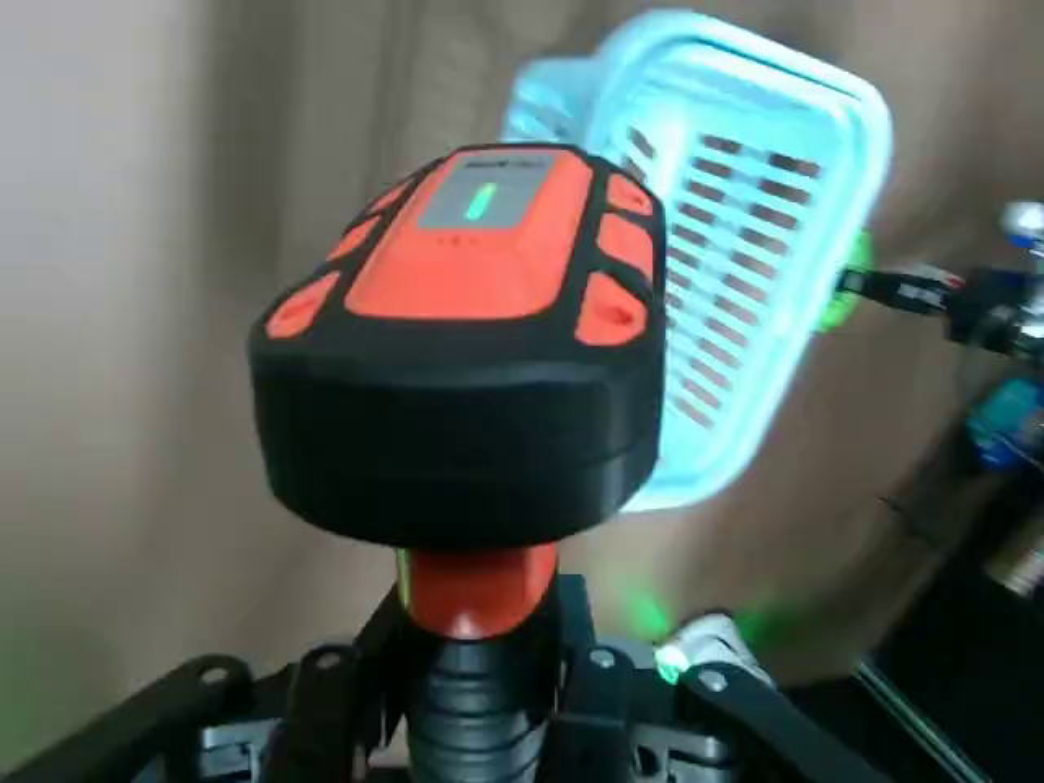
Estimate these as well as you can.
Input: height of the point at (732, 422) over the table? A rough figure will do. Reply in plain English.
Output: It's 17 centimetres up.
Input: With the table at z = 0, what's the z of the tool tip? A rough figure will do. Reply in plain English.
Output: I'd estimate 38 centimetres.
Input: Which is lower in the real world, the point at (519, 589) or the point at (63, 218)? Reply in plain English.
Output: The point at (63, 218) is lower.
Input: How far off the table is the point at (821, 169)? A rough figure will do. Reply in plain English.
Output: Its height is 15 centimetres.
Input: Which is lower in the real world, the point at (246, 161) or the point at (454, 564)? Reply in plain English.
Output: It's the point at (246, 161).
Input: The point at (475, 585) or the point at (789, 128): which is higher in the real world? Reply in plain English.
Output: The point at (475, 585) is higher.
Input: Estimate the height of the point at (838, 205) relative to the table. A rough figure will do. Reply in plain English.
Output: It's 17 centimetres up.
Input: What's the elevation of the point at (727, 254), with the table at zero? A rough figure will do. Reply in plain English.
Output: It's 10 centimetres up.
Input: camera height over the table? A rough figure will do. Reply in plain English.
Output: The camera is at 48 centimetres.
